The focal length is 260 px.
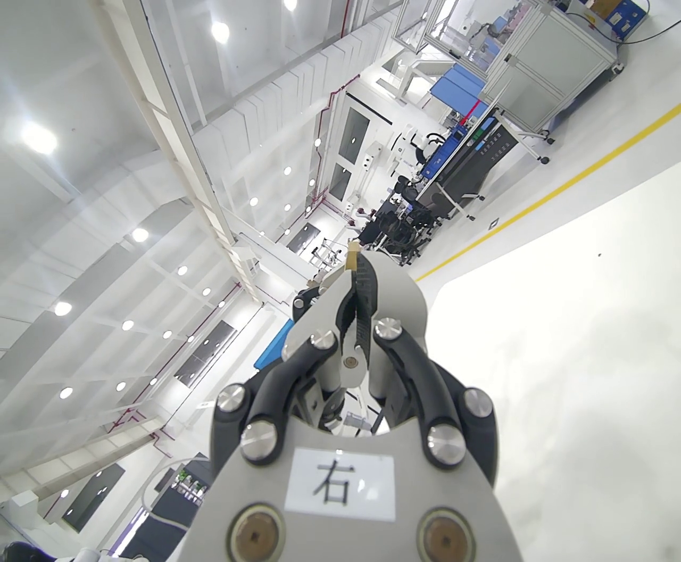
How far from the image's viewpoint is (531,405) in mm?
267

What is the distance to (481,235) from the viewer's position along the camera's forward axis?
8.434 ft

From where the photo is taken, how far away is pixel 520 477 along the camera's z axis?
22.9 centimetres

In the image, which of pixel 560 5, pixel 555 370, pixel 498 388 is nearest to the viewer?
pixel 555 370

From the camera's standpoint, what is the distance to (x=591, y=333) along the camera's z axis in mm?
251

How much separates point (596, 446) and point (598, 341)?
102mm

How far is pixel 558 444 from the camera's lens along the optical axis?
217 millimetres

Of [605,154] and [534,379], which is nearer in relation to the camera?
[534,379]

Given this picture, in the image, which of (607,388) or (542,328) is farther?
(542,328)

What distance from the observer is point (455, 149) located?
2.621 metres

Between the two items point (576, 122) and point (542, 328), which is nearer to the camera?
point (542, 328)

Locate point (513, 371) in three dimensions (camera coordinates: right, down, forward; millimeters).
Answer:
(227, 139, 318)

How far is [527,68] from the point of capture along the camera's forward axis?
85.86 inches

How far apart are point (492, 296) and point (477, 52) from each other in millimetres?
3273

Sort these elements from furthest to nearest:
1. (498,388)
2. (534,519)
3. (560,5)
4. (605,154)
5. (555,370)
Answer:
(560,5) → (605,154) → (498,388) → (555,370) → (534,519)

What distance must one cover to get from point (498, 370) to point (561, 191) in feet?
6.602

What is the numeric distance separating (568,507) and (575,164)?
2.338 meters

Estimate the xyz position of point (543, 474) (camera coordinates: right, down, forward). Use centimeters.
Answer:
(18.9, 19.6, 21.2)

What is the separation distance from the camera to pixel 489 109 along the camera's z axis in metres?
2.352

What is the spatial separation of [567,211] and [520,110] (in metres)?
1.573

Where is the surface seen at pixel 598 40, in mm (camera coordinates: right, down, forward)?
(2105, -1821, 1776)

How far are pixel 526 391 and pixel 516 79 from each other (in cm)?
312.7

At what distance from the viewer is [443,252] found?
338.8 centimetres
